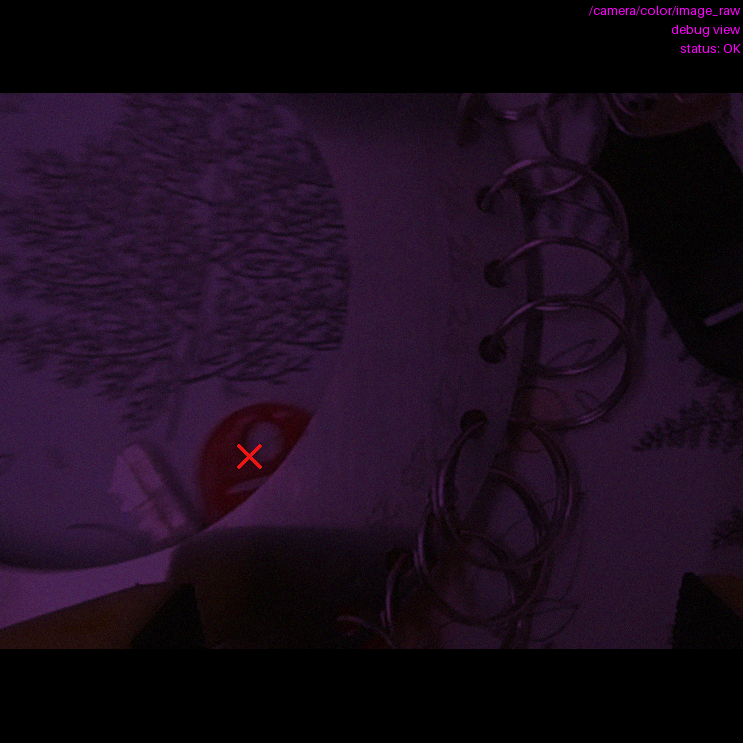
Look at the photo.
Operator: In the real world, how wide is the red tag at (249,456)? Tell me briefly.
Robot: Maybe 12 millimeters.
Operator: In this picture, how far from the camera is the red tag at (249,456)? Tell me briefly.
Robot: Depth: 118 millimeters.
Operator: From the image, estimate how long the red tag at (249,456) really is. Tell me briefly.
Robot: Best guess, 20 millimeters.
